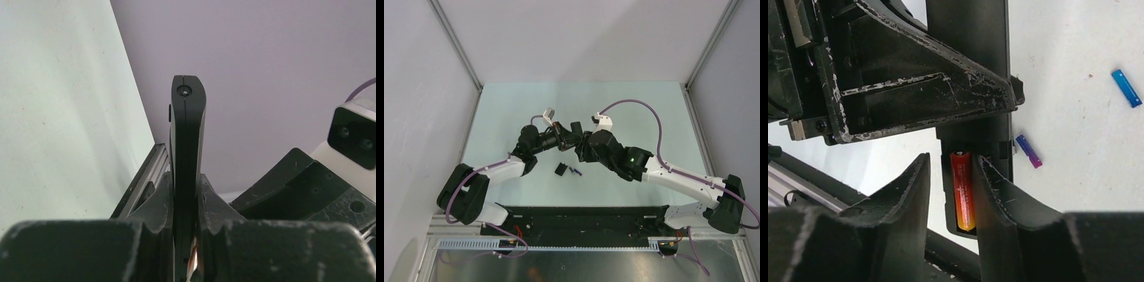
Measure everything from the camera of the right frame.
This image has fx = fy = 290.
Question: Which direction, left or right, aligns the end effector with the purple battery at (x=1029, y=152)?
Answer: right

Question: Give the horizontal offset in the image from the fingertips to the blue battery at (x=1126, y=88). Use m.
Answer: right by 0.183

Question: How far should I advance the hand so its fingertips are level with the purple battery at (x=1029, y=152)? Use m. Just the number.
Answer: 0.109

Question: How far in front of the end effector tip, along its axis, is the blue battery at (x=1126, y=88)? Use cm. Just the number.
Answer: 13.6

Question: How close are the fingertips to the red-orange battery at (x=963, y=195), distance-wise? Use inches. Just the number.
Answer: 0.8

